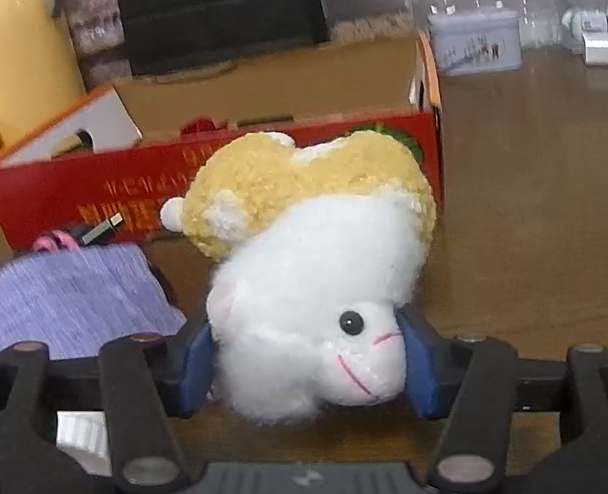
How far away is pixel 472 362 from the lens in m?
0.089

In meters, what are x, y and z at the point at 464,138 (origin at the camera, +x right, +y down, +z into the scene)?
(0.127, -0.083, 0.404)

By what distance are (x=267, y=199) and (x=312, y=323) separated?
1.95 inches

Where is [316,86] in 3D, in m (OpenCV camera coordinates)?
(0.012, -0.152, 0.494)

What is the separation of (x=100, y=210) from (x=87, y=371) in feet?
0.869

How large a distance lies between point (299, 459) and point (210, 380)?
0.283ft

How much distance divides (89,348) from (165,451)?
0.468 feet

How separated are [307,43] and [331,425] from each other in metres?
0.514

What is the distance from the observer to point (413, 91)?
1.572 feet

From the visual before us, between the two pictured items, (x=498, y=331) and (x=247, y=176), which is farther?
(x=498, y=331)

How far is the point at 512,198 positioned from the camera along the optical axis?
31.3 cm

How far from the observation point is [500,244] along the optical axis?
27.7 cm

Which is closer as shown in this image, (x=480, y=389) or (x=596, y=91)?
(x=480, y=389)

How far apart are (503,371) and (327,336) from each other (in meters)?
0.045

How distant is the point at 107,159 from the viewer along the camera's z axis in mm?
314

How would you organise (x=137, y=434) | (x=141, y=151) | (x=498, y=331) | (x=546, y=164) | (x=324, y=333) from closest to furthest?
(x=137, y=434), (x=324, y=333), (x=498, y=331), (x=141, y=151), (x=546, y=164)

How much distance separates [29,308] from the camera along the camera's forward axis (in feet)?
0.693

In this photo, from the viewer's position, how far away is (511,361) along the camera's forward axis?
0.088 meters

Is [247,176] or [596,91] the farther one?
[596,91]

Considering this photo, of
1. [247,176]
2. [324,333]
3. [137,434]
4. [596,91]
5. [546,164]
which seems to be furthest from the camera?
[596,91]

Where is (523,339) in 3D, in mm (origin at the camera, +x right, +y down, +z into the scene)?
(92, 41, 213)

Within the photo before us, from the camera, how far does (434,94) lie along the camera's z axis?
0.284 meters

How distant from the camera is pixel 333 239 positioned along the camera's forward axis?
0.438ft
